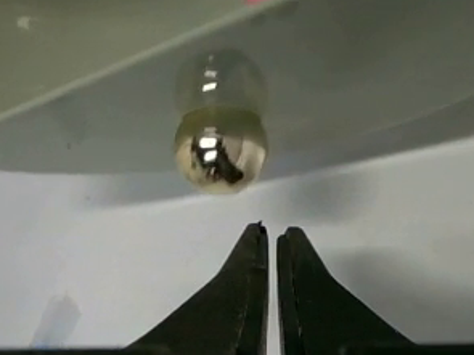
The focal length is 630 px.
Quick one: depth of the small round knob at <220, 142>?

Around 15 cm.

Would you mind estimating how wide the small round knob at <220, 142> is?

2 cm

